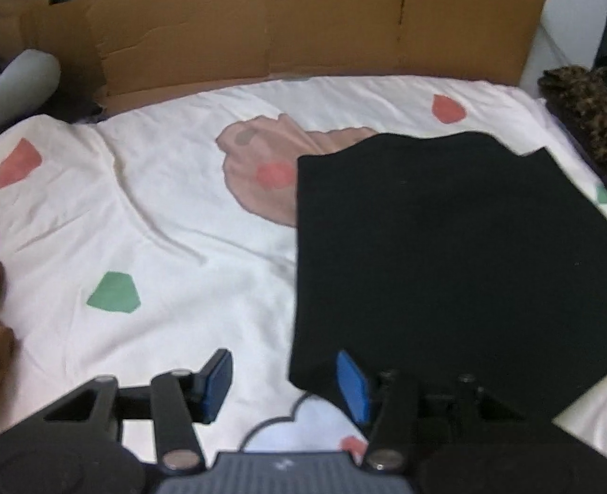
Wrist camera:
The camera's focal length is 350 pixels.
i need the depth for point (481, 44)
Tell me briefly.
About 16.2 in.
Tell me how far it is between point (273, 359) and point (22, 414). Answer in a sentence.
I'd say 8.1 in.
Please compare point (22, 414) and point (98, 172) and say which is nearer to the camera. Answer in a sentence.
The closer one is point (22, 414).
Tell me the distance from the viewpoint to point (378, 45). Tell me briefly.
Around 17.1 in.
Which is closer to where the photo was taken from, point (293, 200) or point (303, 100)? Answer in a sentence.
Point (293, 200) is closer.
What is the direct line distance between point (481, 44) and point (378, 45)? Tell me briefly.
Estimated: 6.3 in.
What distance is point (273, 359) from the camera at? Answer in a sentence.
Its depth is about 8.5 in.
